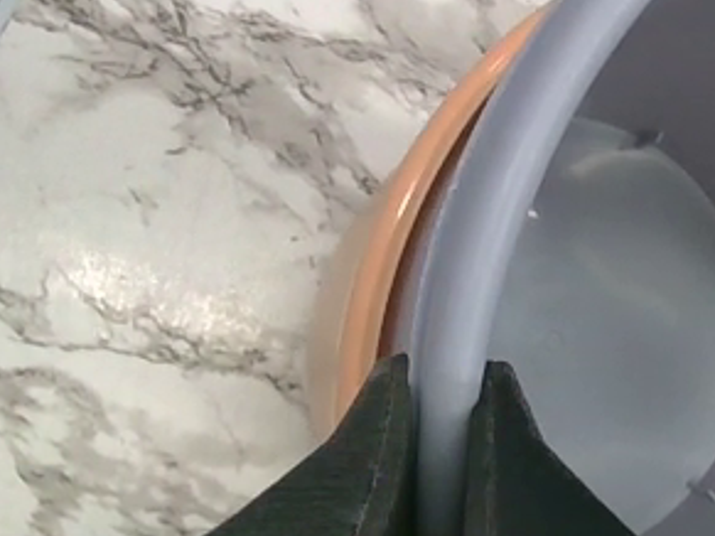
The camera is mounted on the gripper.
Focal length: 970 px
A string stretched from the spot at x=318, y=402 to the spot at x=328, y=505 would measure 33.7 centimeters.
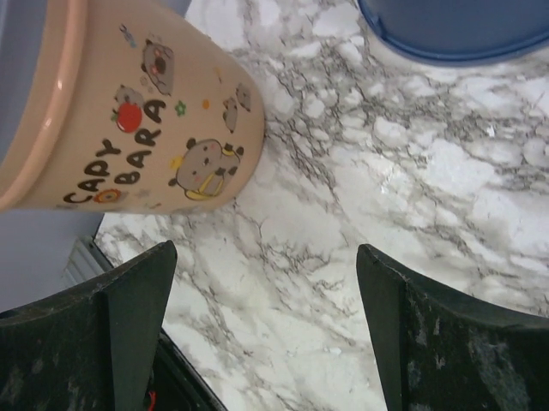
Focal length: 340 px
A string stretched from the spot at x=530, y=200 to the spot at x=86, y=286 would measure 30.2 centimeters.
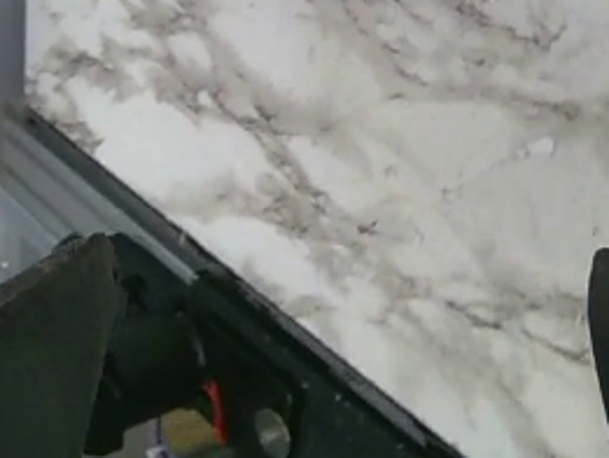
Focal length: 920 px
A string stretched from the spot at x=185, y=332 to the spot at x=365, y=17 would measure 23.8 centimeters.
